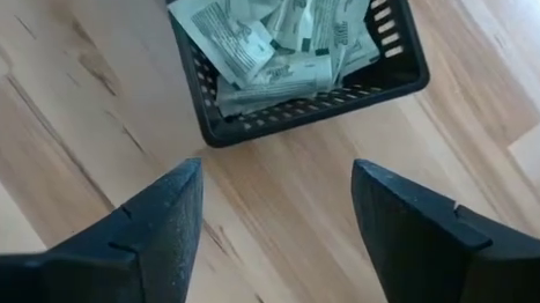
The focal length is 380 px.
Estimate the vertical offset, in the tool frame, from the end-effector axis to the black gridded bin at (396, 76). up: 0.3 centimetres
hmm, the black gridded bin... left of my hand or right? right
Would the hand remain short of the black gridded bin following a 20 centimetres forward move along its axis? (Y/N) N
